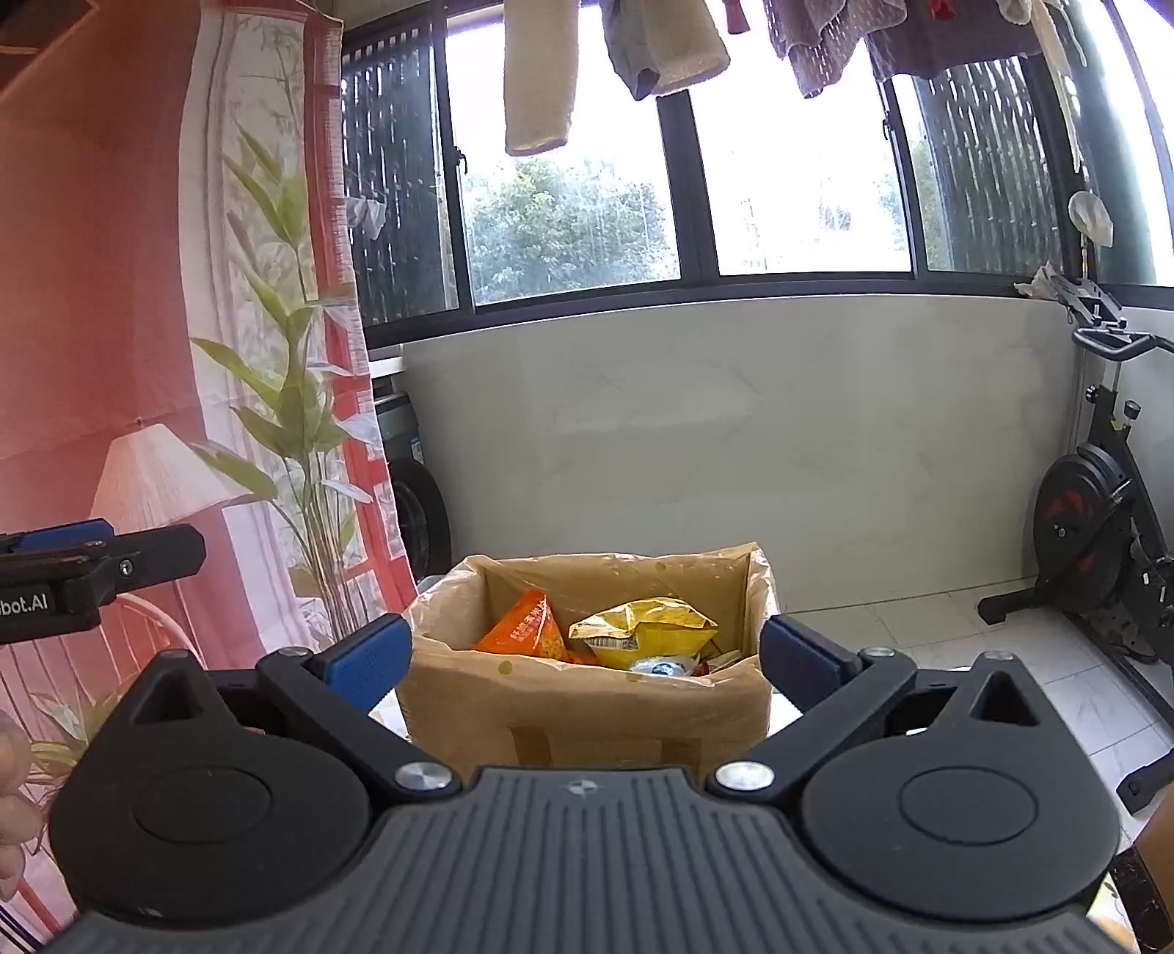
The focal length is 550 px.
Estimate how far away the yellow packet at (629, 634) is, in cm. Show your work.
Physical size ≈ 10.9 cm
Endpoints: (582, 643), (710, 620)
Apparent size = sqrt((710 - 582)^2 + (643 - 620)^2) = 130 px
Depth = focal length * physical size / apparent size = 550 * 10.9 / 130 = 46.1 cm
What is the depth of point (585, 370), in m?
1.526
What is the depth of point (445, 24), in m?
1.357
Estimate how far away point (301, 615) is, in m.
0.739
